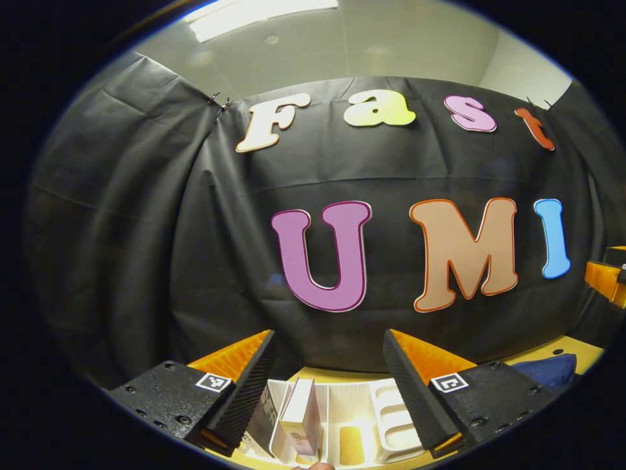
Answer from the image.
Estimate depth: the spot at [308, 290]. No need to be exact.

56cm

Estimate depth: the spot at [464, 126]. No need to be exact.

42cm

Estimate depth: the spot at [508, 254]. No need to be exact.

38cm

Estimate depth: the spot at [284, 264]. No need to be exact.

59cm

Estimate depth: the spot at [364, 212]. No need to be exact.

42cm

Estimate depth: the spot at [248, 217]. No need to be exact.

63cm

